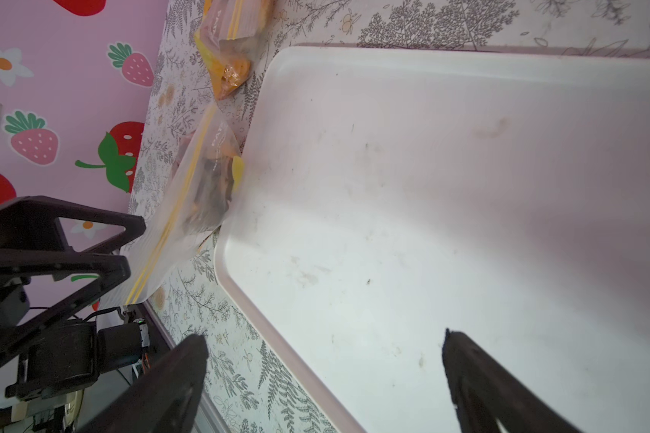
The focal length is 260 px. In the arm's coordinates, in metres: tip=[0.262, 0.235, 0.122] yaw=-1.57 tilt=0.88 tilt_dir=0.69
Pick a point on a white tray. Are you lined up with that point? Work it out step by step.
White tray: pixel (470, 192)
Spot straight below the gripper: (419, 305)
Gap right in the image ≈ 0.038 m
Gap up in the image ≈ 0.071 m
Image right, in the arm's axes = (cos(yaw), sin(yaw)) = (cos(-1.57), sin(-1.57)) = (0.001, -1.000)
Image up, in the arm's axes = (-sin(yaw), cos(yaw)) = (1.000, 0.001)
Move = gap right · image right + gap up · image up = 0.038 · (0.001, -1.000) + 0.071 · (1.000, 0.001) = (0.071, -0.038) m
Goal = tip + move = (0.262, 0.235) + (0.071, -0.038) = (0.333, 0.197) m
Length of the move = √(0.071² + (-0.038)²) = 0.081 m
Lined up (within 0.02 m)? 0.081 ≥ 0.02, so no
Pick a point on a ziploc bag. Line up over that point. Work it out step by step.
Ziploc bag: pixel (238, 4)
Spot straight below the gripper: (419, 305)
Gap right in the image ≈ -0.110 m
Gap up in the image ≈ 0.225 m
Image right, in the arm's axes = (cos(yaw), sin(yaw)) = (cos(-1.57), sin(-1.57)) = (0.001, -1.000)
Image up, in the arm's axes = (-sin(yaw), cos(yaw)) = (1.000, 0.001)
Move = gap right · image right + gap up · image up = -0.110 · (0.001, -1.000) + 0.225 · (1.000, 0.001) = (0.225, 0.110) m
Goal = tip + move = (0.262, 0.235) + (0.225, 0.110) = (0.487, 0.345) m
Length of the move = √(0.225² + 0.110²) = 0.250 m
Lined up already (within 0.02 m)? 0.250 ≥ 0.02, so no
